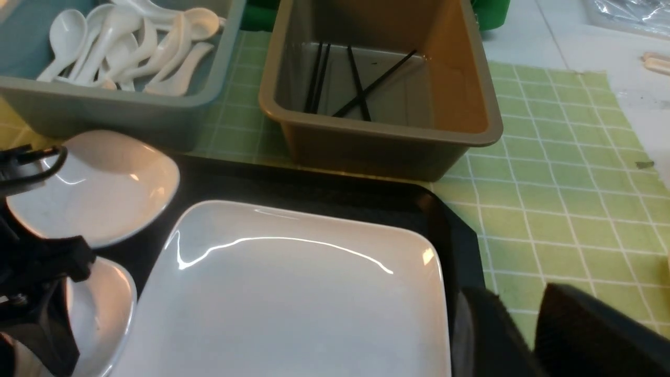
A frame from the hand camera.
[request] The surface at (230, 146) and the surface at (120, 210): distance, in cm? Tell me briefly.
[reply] The estimated distance from the surface at (120, 210) to the surface at (230, 146) is 13.3 centimetres.
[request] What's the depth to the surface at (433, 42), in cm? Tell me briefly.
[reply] Relative to the camera, the surface at (433, 42) sits at a depth of 64.4 centimetres.
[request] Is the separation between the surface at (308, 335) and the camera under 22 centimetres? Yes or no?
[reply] no
